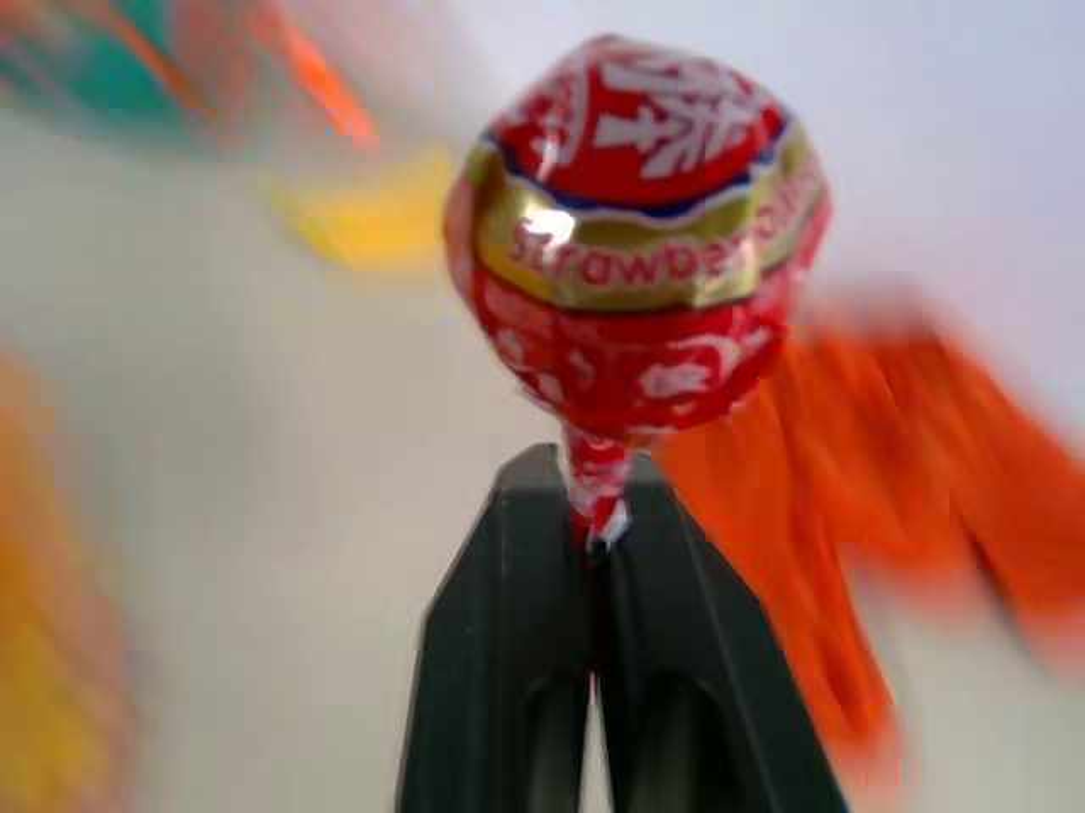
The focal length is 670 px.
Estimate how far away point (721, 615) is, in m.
0.063
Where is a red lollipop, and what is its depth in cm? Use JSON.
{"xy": [638, 210], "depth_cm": 5.7}
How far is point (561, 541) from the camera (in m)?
0.067
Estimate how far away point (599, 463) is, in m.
0.066
